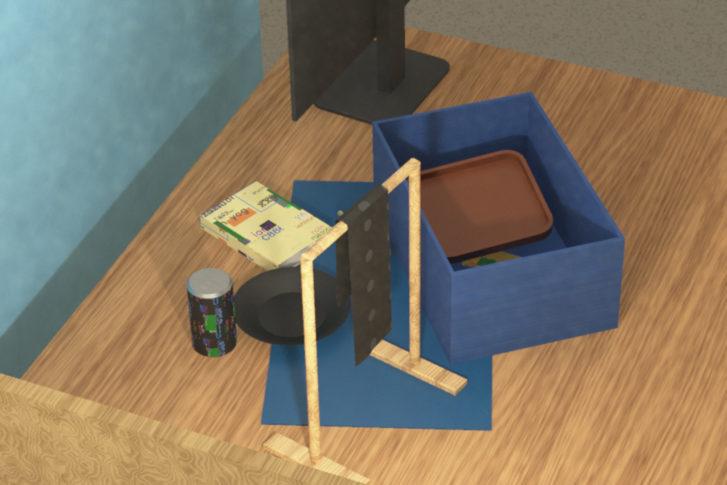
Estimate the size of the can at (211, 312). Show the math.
True size ≈ 13.3 cm
Endpoints: (208, 268), (215, 357)
Apparent size = √((215 - 208)² + (357 - 268)²) = 89 px
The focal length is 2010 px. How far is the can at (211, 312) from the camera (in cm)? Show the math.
Depth = focal length · true size / apparent size = 2010 · 13.3 / 89 = 300.4 cm
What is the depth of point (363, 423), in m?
2.813
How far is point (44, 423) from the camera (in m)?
2.032
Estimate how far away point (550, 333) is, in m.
2.923
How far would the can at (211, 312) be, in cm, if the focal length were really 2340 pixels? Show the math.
Depth = focal length · true size / apparent size = 2340 · 13.3 / 89 = 349.7 cm
